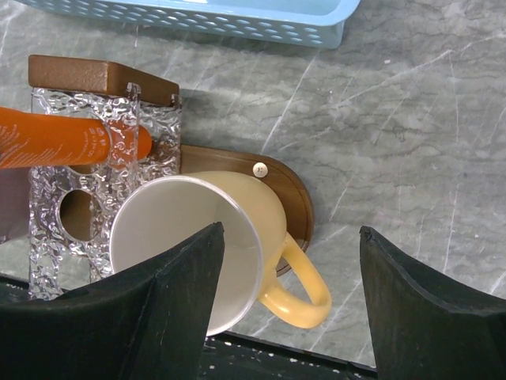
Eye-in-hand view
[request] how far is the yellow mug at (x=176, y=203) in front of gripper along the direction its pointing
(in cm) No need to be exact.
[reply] 4 cm.
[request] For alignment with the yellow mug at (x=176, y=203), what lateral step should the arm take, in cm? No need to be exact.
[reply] Left: 7 cm.
